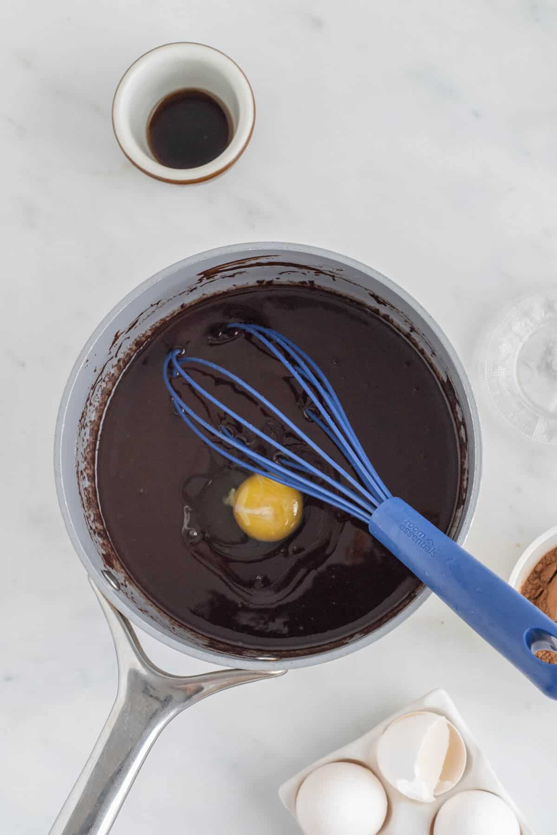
Input: How far does the camera sit from the egg yolk in cm? Leave out the unit.
Output: 53.8
Input: quick q: the white egg near (422,755) under 30 cm from the cam?
Output: No.
Input: If I'm looking through this camera, how far away is the small white ceramic bowl near (174,79) in cm? Leave out the unit.
Output: 59.9
Input: distance camera the melted chocolate batter
(Unit: cm) Leave out the unit.
Output: 53.8
Input: Find the real distance, not the image one, between the small white ceramic bowl near (174,79) and the blue whisk wire near (286,458). (Unit: cm) Leave out the unit.
Output: 21.8
Input: At what distance from the camera does the spot at pixel (352,125) appear in cm? Leave out the unit.
Output: 61.3
Input: Give the depth of the blue whisk wire relative to the camera. (Unit: cm) Leave out the unit.
Output: 53.8
